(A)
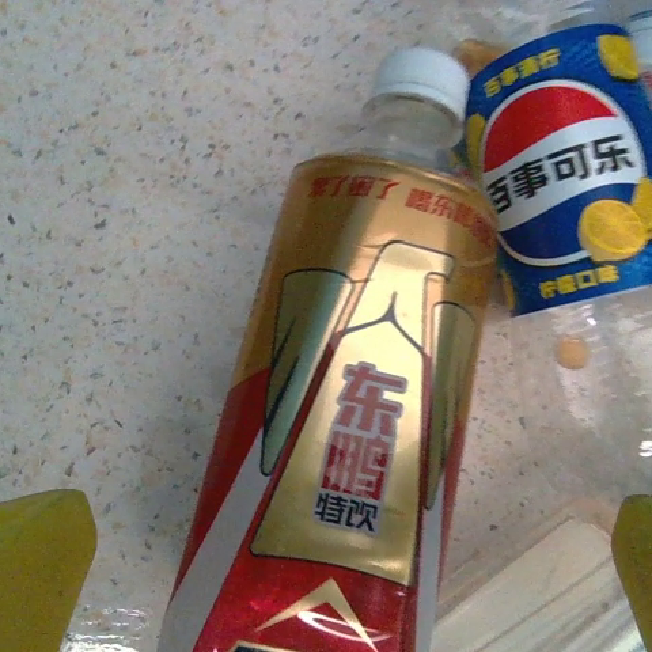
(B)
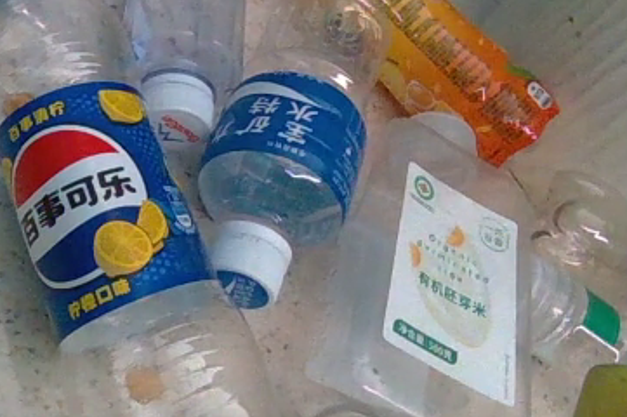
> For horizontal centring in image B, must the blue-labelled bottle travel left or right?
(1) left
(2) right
2
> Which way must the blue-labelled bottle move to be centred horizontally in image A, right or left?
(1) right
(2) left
2
